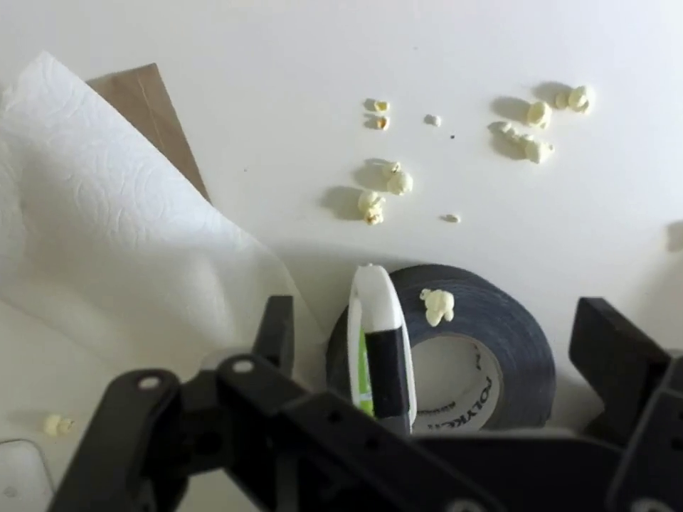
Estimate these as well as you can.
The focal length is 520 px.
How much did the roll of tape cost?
I can't tell the tape's price from the picture.
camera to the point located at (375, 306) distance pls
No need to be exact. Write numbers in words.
twenty-eight centimetres
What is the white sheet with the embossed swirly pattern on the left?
It looks like a paper towel.
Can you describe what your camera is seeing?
I see a white surface with scattered pieces of popcorn, a roll of dark tape, a white paper towel, a piece of brown material and a white object with a black patch, with black gripper parts in the foreground.
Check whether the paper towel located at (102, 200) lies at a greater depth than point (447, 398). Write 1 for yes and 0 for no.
0
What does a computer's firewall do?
It monitors network traffic and blocks connections that its rules don't allow.
